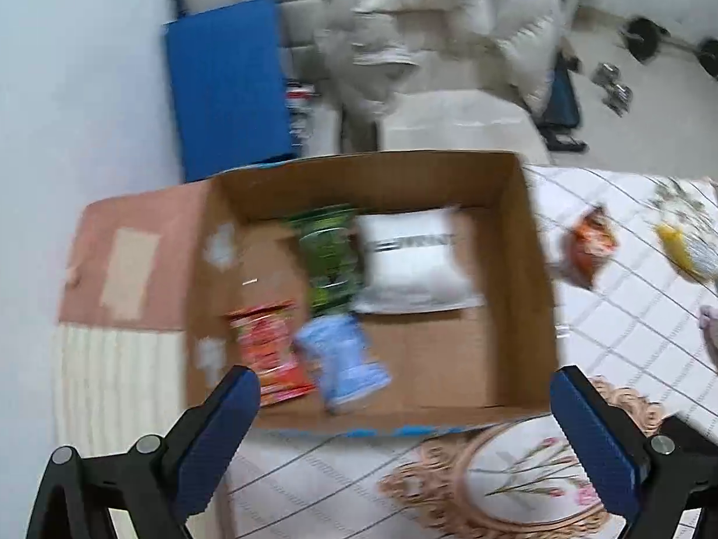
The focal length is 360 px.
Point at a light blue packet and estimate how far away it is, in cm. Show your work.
Location: (342, 364)
Endpoints: (320, 316), (361, 398)
Size in the image = √((361 - 320)² + (398 - 316)²) = 92 px
Actual size ≈ 9.3 cm
Depth = focal length · actual size / size in the image = 360 · 9.3 / 92 = 36.4 cm
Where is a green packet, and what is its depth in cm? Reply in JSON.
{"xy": [328, 259], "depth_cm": 37.0}
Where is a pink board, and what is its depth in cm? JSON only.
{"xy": [127, 259], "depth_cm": 42.0}
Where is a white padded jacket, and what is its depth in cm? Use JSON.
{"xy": [448, 25], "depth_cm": 69.9}
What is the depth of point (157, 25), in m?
0.560
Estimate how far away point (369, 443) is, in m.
0.356
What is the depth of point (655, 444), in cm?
6.1
